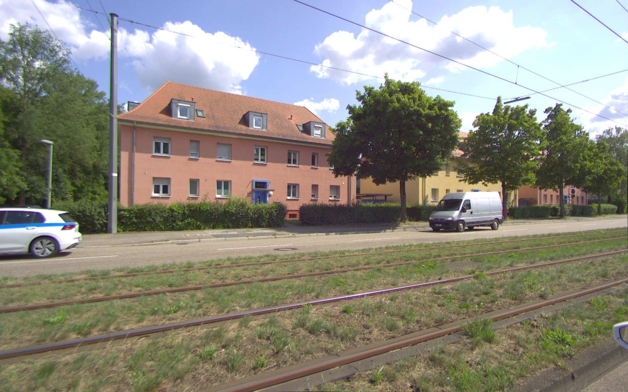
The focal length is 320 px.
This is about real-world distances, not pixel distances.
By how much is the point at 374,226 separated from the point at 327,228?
3437 mm

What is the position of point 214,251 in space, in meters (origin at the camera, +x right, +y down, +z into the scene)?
(-3.16, 1.56, 9.94)

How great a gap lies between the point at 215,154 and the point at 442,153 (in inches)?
687

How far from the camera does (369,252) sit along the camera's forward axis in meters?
8.18

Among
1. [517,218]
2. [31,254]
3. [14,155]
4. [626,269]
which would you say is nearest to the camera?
[626,269]

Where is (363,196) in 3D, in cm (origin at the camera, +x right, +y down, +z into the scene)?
(512, -19, 3474)

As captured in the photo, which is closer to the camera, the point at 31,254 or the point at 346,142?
the point at 31,254

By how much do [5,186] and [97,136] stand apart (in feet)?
59.1

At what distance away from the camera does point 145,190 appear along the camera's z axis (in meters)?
22.9

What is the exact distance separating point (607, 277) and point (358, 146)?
659 inches

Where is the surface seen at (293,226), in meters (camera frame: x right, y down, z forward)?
(-1.41, 1.63, 19.72)

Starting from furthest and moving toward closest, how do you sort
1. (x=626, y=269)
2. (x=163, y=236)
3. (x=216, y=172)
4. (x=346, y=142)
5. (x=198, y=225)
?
(x=216, y=172) > (x=346, y=142) > (x=198, y=225) > (x=163, y=236) > (x=626, y=269)

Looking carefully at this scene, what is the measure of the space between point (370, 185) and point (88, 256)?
34004 millimetres

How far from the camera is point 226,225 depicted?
19034 millimetres

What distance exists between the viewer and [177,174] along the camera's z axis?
24003 millimetres

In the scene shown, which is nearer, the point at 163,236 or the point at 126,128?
the point at 163,236

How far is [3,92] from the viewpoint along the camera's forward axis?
32032 millimetres

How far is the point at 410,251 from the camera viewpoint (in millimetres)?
8405

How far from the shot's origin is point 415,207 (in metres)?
28.6

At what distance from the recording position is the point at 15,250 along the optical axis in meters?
10.3

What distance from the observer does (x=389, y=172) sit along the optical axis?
2419 centimetres

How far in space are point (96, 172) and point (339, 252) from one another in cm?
5636

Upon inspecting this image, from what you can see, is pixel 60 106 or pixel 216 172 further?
pixel 60 106
